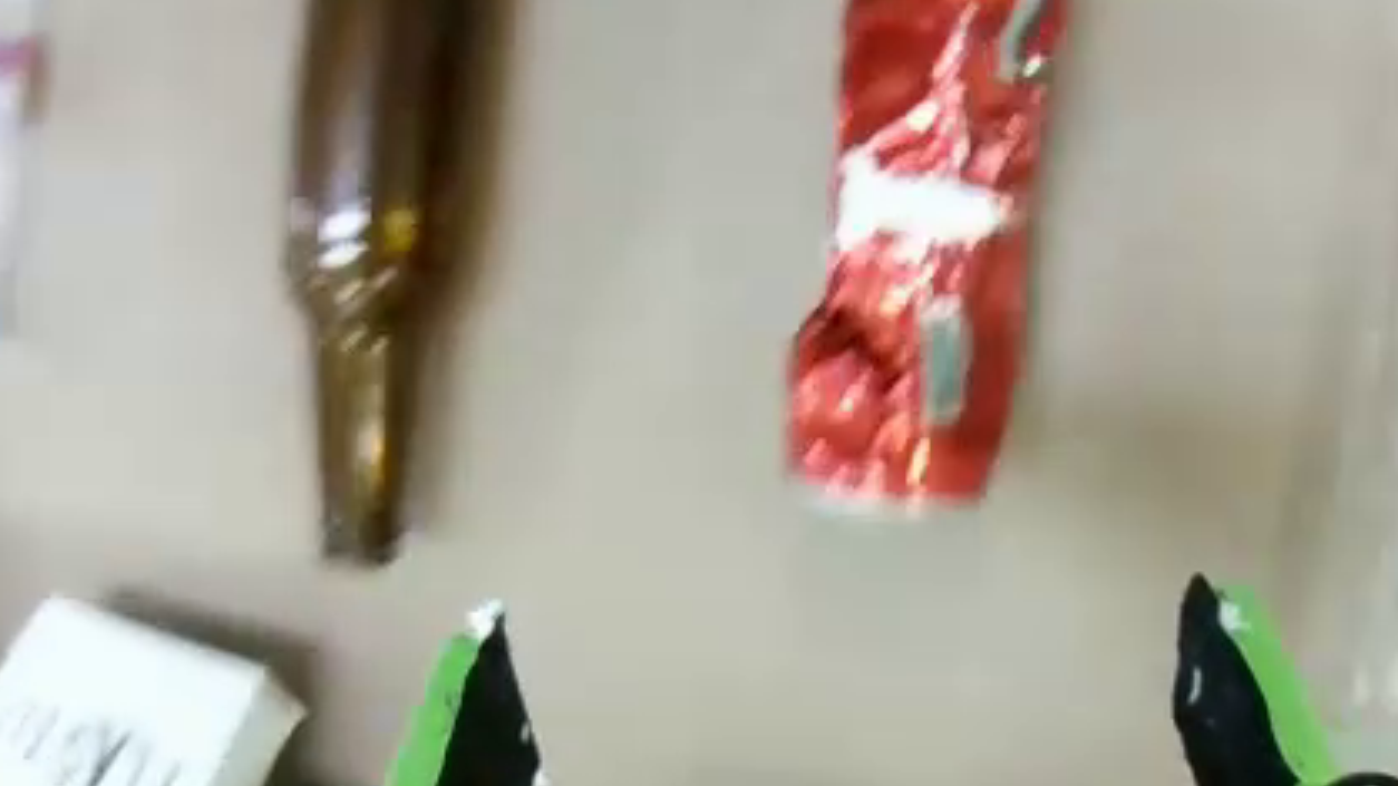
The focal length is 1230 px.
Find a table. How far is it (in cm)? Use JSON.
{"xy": [603, 366], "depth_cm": 35.2}
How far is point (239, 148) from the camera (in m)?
0.389
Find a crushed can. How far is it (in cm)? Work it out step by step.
Location: (924, 269)
Edge pixels: (832, 209), (1027, 237)
Apparent size = √((1027 − 832)² + (237 − 209)²) = 197 px
Real size ≈ 4.6 cm
Distance = focal length × real size / apparent size = 1230 × 4.6 / 197 = 28.7 cm
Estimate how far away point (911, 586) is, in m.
0.329
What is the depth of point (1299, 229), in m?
0.288
